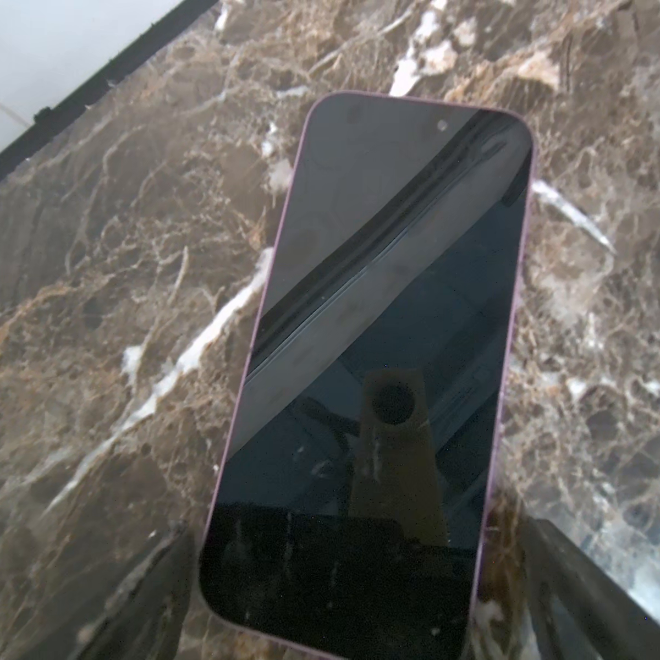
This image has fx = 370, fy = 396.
**gap between jaw tips and the phone at (x=396, y=319)?**
58 millimetres

